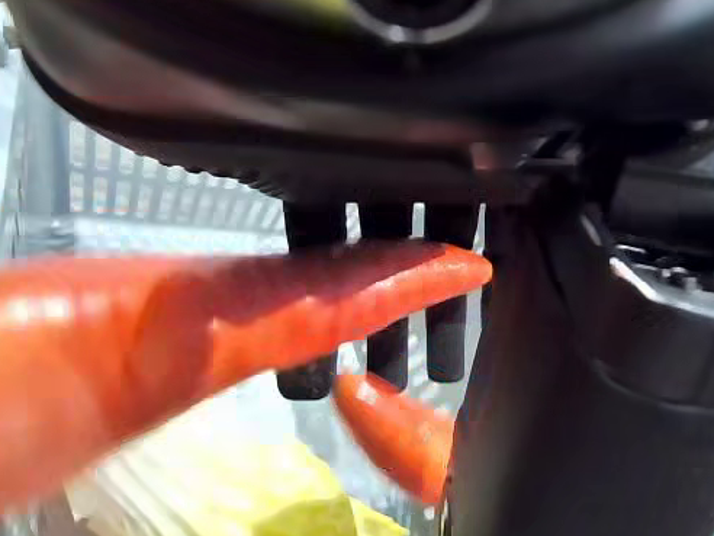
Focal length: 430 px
- Now determine: the surface at (x=566, y=307) or the surface at (x=60, y=398), which is farther from the camera?
= surface at (x=60, y=398)
- Now determine: the surface at (x=565, y=420) or the surface at (x=459, y=419), which is farther from the camera?
= surface at (x=459, y=419)
- How far back from the lens is the surface at (x=481, y=392), in mm? Roughly is fine.
= 70
